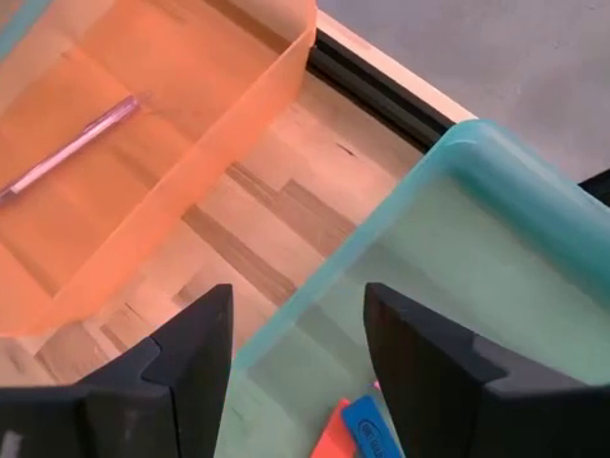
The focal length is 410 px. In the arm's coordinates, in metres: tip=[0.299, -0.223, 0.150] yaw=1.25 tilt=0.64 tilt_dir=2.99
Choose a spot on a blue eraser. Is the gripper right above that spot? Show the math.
Blue eraser: pixel (362, 417)
Going straight down, the gripper lands at: (314, 325)
Gap right in the picture: about 0.027 m
Gap up in the picture: about -0.051 m
Picture right, in the arm's axes = (cos(yaw), sin(yaw)) = (cos(1.25), sin(1.25)) = (0.315, 0.949)
Picture up, in the arm's axes = (-sin(yaw), cos(yaw)) = (-0.949, 0.315)
Move = gap right * picture right + gap up * picture up = 0.027 * (0.315, 0.949) + (-0.051) * (-0.949, 0.315) = (0.057, 0.010) m
Goal = tip + move = (0.299, -0.223) + (0.057, 0.010) = (0.356, -0.213) m
Length of the move = sqrt(0.057^2 + 0.010^2) = 0.058 m
Lined up (within 0.02 m)? 0.058 >= 0.02, so no
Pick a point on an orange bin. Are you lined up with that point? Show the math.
Orange bin: pixel (34, 258)
Going straight down, the gripper lands at: (314, 325)
Gap right in the picture: about -0.195 m
Gap up in the picture: about 0.046 m
Picture right, in the arm's axes = (cos(yaw), sin(yaw)) = (cos(1.25), sin(1.25)) = (0.315, 0.949)
Picture up, in the arm's axes = (-sin(yaw), cos(yaw)) = (-0.949, 0.315)
Move = gap right * picture right + gap up * picture up = -0.195 * (0.315, 0.949) + 0.046 * (-0.949, 0.315) = (-0.105, -0.171) m
Goal = tip + move = (0.299, -0.223) + (-0.105, -0.171) = (0.194, -0.394) m
Length of the move = sqrt((-0.105)^2 + (-0.171)^2) = 0.201 m
Lined up (within 0.02 m)? 0.201 >= 0.02, so no
